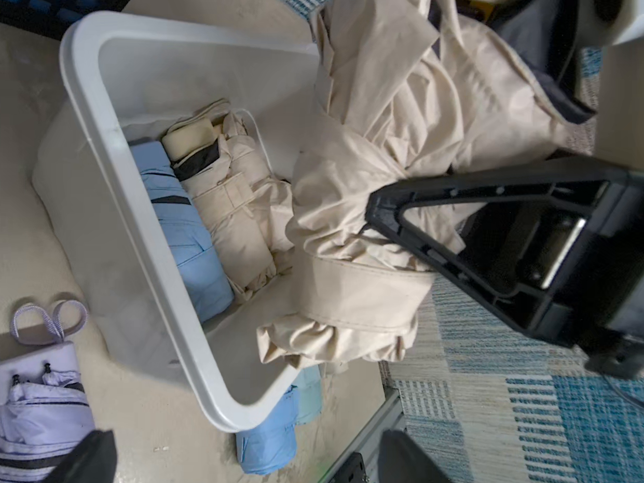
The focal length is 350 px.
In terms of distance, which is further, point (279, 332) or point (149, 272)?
point (279, 332)

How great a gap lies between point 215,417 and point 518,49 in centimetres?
20.0

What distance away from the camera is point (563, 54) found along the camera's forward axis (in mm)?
167

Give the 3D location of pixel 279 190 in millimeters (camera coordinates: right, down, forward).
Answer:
(-49, -51, 375)

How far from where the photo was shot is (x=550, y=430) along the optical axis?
0.621 m

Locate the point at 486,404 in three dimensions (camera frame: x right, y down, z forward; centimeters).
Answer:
(27.2, 26.5, 66.4)

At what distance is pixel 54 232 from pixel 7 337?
76mm

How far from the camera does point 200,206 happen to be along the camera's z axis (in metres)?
0.310

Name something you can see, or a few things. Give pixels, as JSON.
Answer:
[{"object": "storage box", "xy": [104, 191]}]

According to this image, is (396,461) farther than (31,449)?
No

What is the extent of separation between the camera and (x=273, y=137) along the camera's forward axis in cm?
40.7

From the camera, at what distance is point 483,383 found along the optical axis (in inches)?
26.20

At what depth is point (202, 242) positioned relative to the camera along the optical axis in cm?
29.9

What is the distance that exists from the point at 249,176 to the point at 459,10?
0.250 meters

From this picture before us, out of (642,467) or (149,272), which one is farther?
(642,467)

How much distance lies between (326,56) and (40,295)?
0.239 meters

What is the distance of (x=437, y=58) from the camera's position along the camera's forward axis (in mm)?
152

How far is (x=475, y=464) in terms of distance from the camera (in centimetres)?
67.1
